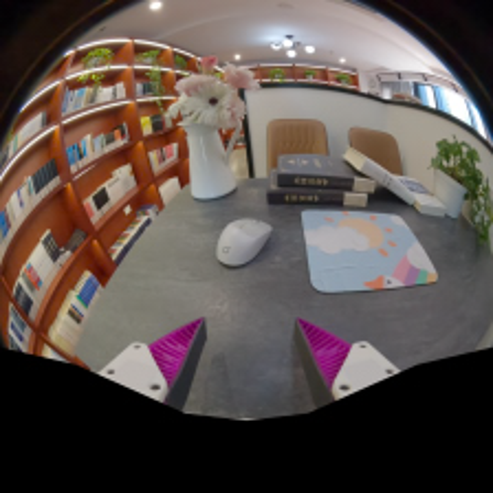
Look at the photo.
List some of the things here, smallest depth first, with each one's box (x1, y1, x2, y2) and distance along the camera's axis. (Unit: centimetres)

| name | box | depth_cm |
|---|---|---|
| light blue mouse pad | [302, 209, 438, 293] | 28.4 |
| white computer mouse | [216, 218, 273, 266] | 28.7 |
| white book | [343, 147, 416, 205] | 36.3 |
| black hardcover book | [277, 154, 376, 194] | 40.1 |
| black hardcover book | [266, 169, 368, 207] | 40.5 |
| white pitcher vase | [178, 121, 240, 200] | 45.0 |
| brown chair | [348, 128, 403, 176] | 81.0 |
| brown chair | [266, 119, 328, 174] | 109.6 |

